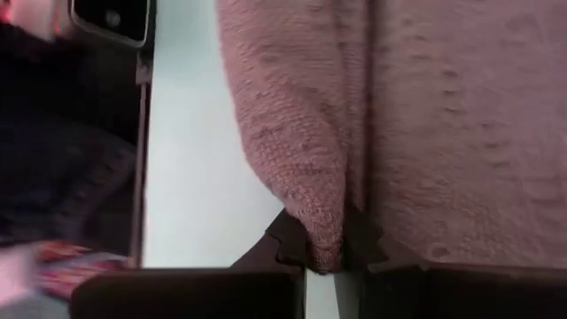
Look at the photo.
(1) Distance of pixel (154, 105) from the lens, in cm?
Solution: 20.9 centimetres.
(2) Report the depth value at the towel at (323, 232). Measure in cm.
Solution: 8.5 centimetres.
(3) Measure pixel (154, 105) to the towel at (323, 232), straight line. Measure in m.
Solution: 0.174 metres.
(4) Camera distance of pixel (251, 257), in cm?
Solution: 6.2 centimetres.
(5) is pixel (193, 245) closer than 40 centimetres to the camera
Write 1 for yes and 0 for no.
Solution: 1
